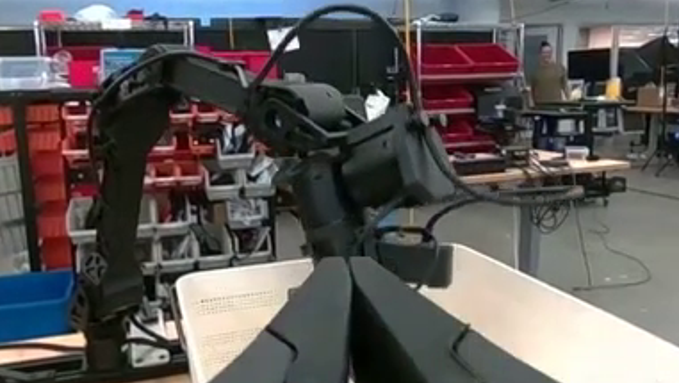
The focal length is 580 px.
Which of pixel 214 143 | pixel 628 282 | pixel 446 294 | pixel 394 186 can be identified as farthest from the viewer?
pixel 628 282

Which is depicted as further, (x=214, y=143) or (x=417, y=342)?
(x=214, y=143)

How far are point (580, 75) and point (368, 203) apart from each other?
6.239 metres

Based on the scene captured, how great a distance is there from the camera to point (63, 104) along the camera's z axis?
2.595 meters

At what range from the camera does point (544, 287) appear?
50.1 centimetres

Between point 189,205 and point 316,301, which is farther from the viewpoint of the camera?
point 189,205

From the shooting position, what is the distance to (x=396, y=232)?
1.650 ft

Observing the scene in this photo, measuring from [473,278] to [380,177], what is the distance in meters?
0.205

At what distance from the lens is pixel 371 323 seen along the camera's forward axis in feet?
0.276

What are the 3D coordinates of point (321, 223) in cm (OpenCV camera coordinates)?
(-1.6, 2.6, 47.8)

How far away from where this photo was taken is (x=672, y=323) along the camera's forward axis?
3.017 metres

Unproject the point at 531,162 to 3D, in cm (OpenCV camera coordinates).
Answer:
(98.3, -14.9, 307.7)

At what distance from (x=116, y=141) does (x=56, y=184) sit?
2347 mm

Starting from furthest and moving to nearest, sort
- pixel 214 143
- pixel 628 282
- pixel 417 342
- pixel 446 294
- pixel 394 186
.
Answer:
pixel 628 282, pixel 214 143, pixel 446 294, pixel 394 186, pixel 417 342

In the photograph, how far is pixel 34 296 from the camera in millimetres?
2436

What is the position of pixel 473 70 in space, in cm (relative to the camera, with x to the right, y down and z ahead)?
(128.0, -117.8, 572.0)

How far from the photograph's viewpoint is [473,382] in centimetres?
6.3

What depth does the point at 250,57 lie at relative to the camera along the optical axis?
2508 millimetres

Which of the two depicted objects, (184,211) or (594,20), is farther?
(594,20)

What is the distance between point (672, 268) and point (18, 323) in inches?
148.02

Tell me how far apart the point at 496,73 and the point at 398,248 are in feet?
18.486

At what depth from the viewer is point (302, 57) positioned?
5.420 meters

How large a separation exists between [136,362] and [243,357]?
2.630 feet
